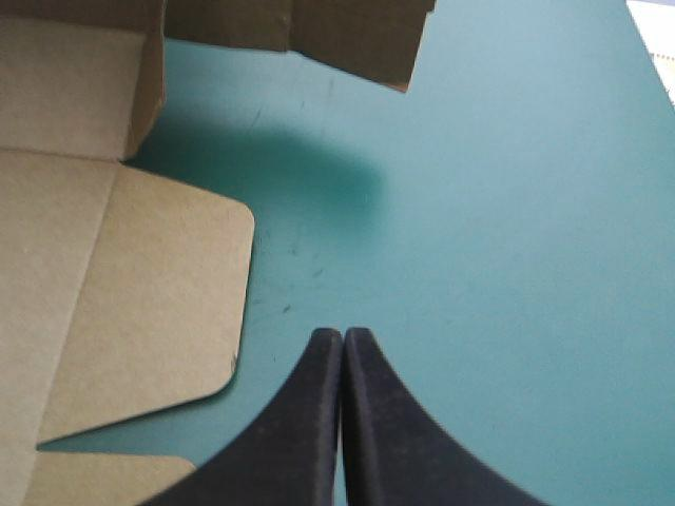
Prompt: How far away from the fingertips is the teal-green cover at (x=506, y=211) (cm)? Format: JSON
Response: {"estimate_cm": 27.4}

